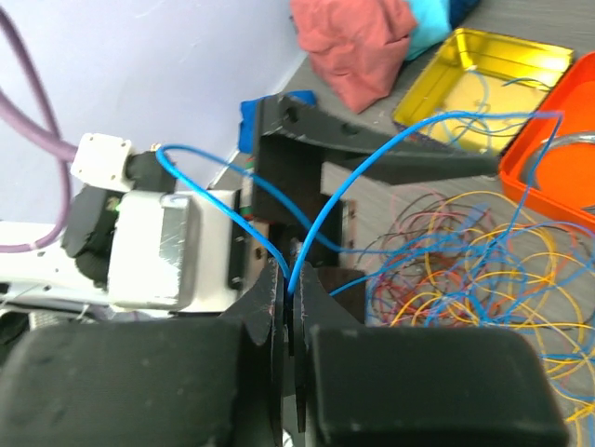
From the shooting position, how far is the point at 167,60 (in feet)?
2.138

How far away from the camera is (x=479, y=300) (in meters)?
0.441

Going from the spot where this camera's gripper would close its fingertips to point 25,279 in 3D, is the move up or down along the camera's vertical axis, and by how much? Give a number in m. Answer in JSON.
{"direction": "down", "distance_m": 0.030}

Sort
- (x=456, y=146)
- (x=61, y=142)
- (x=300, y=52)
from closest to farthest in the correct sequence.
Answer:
(x=61, y=142), (x=456, y=146), (x=300, y=52)

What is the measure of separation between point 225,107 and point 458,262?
0.559 metres

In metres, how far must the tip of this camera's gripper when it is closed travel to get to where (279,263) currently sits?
0.015

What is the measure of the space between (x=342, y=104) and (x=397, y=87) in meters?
0.100

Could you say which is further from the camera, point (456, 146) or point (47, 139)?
point (456, 146)

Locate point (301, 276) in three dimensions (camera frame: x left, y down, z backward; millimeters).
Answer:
(-1, 17, -120)

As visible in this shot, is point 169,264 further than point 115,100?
No

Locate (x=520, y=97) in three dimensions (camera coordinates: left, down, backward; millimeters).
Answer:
(-306, -173, -498)

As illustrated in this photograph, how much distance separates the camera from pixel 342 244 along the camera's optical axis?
0.239 meters

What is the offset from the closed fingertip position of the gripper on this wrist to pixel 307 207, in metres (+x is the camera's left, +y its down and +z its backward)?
(-0.007, -0.027, -0.048)

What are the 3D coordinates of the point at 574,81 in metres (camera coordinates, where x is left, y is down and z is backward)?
(-0.341, -0.175, -0.446)

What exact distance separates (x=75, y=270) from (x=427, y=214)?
42.7cm

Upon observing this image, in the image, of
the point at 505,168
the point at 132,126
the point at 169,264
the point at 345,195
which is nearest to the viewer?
the point at 169,264

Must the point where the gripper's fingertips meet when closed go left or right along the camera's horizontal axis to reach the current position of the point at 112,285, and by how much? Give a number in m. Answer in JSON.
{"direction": "left", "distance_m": 0.063}

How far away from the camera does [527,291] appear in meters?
0.419

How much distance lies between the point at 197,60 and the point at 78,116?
0.770ft

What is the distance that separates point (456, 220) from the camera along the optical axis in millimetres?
490

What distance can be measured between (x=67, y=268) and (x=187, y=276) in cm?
21.7

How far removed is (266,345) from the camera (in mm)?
65

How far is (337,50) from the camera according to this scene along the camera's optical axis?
1.899 feet

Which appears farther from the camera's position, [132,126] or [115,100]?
[132,126]

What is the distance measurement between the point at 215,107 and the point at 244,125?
80mm

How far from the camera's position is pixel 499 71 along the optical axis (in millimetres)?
526

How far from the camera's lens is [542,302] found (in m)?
0.409
